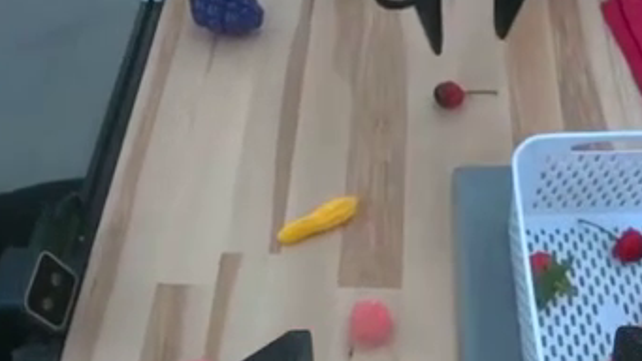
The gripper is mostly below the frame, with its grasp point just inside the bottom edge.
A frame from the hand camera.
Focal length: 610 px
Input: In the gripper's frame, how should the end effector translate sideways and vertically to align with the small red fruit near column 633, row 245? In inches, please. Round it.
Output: right by 6 in, down by 4 in
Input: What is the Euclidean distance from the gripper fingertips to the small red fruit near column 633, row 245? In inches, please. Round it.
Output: 14 in
